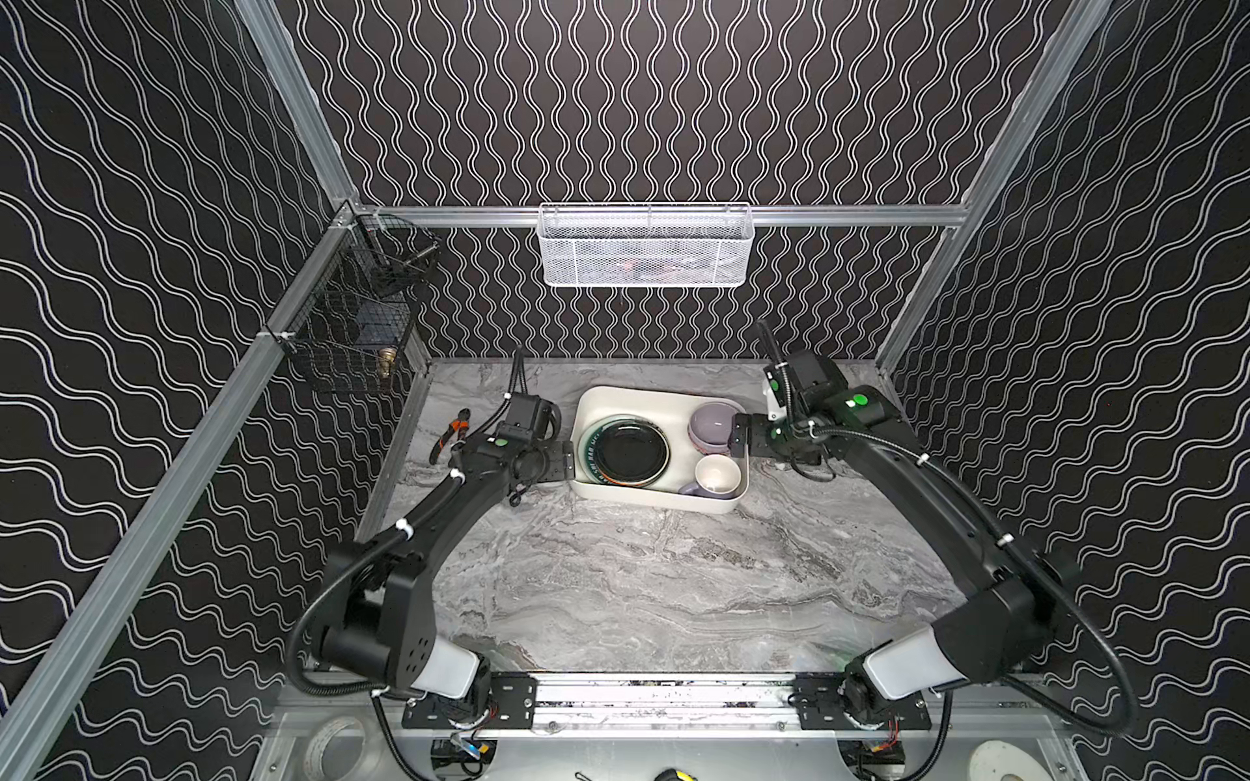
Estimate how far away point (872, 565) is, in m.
0.903
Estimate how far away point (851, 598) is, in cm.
86.1
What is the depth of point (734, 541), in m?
0.929
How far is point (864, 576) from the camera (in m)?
0.886
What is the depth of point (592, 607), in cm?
85.7
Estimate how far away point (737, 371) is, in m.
1.218
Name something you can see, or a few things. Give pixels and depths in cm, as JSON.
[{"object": "orange black pliers", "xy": [464, 412], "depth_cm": 111.2}, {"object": "white wire mesh basket", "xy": [705, 250], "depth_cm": 96.3}]
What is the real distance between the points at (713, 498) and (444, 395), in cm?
69.0
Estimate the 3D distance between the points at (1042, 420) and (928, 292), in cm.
40.3
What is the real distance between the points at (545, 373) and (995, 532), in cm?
95.9
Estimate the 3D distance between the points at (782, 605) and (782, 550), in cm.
10.4
